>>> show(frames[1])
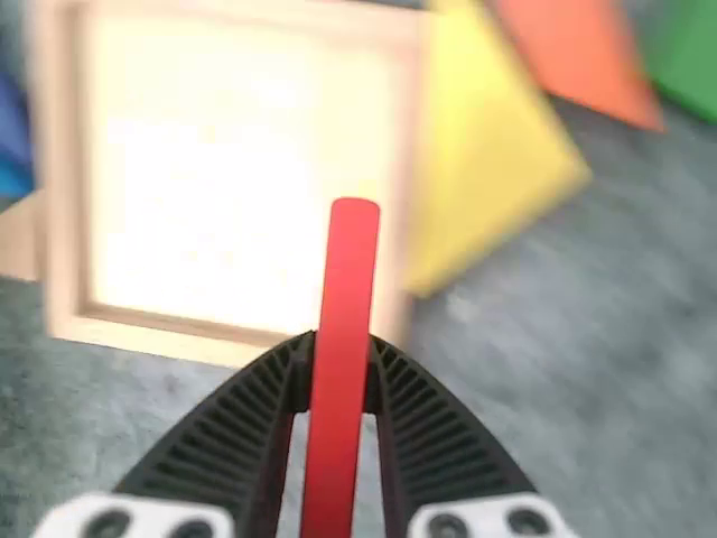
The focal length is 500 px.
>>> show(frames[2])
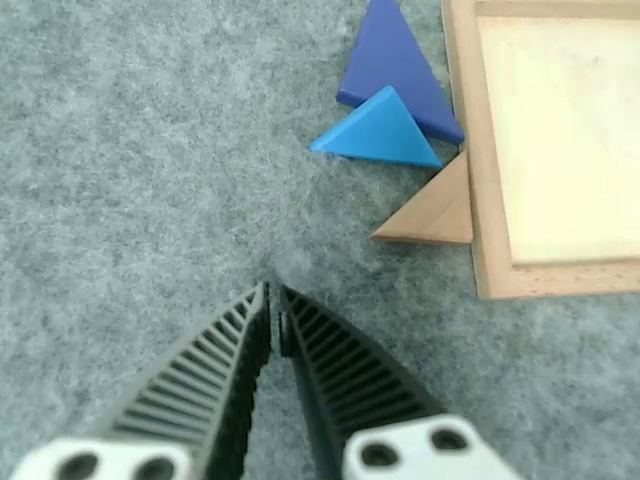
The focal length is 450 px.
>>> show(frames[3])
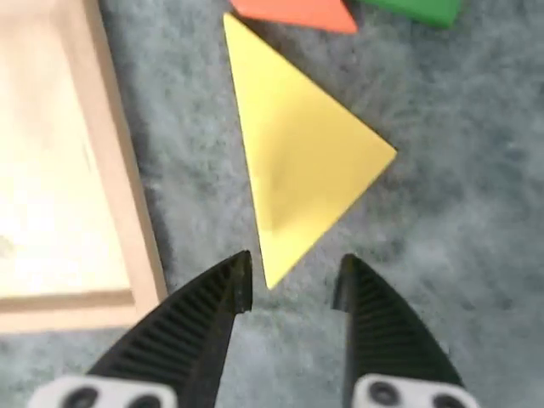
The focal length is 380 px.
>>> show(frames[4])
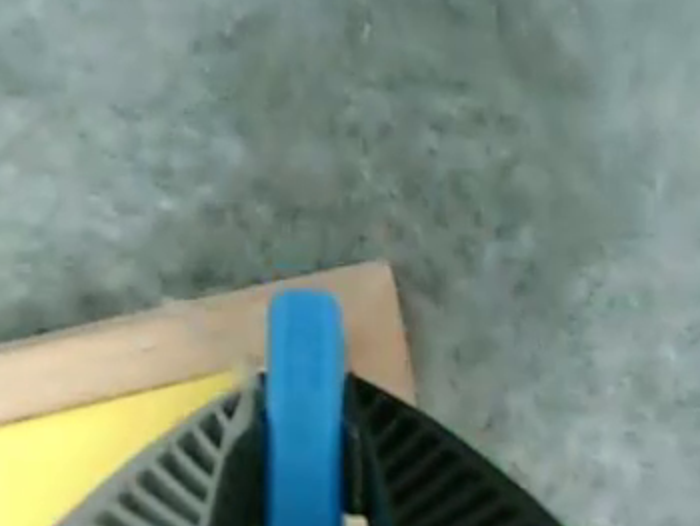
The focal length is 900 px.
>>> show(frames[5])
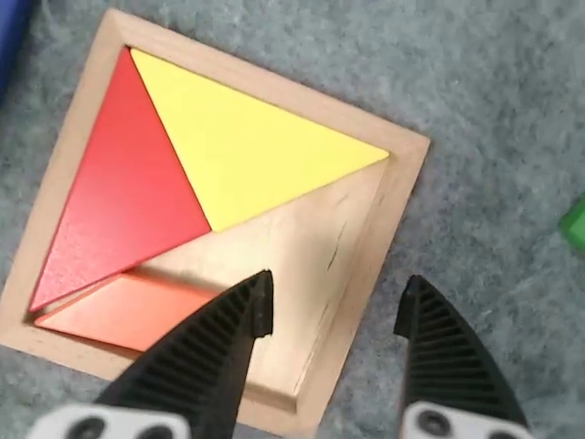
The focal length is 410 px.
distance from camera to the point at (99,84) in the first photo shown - 17.3 centimeters
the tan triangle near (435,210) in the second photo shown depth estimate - 15.3 centimeters
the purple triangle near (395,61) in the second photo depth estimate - 16.3 centimeters
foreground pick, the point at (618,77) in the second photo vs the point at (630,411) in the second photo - the point at (630,411) in the second photo
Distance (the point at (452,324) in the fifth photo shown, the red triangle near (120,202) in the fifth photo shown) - 11.6 centimeters
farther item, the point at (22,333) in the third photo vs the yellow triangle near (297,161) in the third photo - the point at (22,333) in the third photo
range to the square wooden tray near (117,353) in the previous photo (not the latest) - 13.1 centimeters
